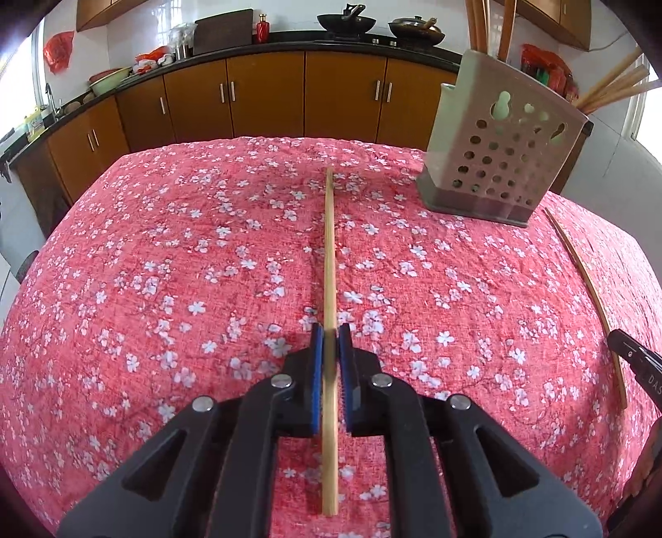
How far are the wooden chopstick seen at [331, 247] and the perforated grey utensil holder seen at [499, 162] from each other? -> That's roughly 0.155 m.
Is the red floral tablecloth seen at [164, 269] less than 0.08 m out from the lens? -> Nope.
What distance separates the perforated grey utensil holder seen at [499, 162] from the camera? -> Roughly 0.159 m.
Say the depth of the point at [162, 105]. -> I'd say 0.931 m.
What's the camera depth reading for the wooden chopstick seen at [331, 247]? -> I'd say 0.162 m.
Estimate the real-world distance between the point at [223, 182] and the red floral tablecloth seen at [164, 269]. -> About 0.105 m.
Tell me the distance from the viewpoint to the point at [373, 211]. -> It's about 0.197 m away.
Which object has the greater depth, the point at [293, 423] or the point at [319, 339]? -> The point at [319, 339] is the farther one.
